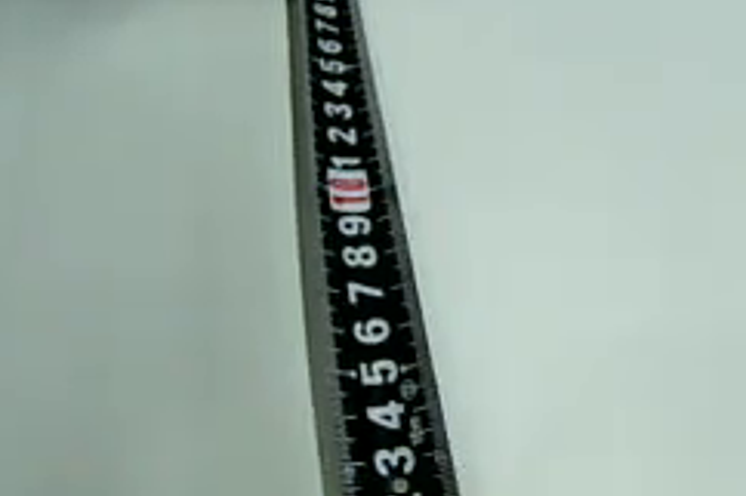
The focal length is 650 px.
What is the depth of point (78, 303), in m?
0.154
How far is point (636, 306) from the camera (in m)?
0.161
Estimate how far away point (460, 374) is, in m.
0.150
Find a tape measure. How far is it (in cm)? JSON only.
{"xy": [386, 448], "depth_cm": 12.6}
